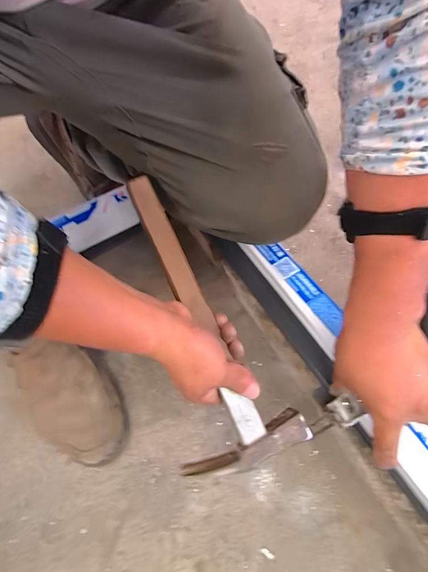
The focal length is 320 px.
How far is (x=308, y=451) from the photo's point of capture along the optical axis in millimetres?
400

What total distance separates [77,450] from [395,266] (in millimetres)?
399

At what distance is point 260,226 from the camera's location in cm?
31.1

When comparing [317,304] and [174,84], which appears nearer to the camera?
[174,84]

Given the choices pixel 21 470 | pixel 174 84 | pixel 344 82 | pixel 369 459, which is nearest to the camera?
pixel 344 82

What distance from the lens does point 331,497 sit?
38.0 centimetres

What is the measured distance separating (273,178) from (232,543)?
1.308ft

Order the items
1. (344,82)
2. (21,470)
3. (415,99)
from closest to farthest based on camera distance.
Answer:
(415,99) → (344,82) → (21,470)

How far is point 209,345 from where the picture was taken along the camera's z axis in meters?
0.299

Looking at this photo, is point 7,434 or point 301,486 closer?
point 301,486

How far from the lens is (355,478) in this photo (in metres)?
0.382

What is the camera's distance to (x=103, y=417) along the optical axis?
1.308 ft

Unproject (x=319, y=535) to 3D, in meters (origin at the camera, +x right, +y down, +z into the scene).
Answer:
(0.120, 0.282, 0.366)

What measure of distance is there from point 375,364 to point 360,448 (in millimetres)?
147

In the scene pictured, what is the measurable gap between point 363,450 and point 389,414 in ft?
0.349

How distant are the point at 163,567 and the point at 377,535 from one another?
24.0cm

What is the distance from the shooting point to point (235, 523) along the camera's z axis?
375mm

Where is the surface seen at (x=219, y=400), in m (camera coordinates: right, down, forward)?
(0.006, 0.121, 0.342)

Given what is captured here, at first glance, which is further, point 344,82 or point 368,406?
point 368,406

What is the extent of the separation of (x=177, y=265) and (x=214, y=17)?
235 mm

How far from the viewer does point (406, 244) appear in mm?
233

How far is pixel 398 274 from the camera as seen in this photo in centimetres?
24.2

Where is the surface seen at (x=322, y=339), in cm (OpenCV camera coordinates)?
(12.5, 6.2, 37.1)
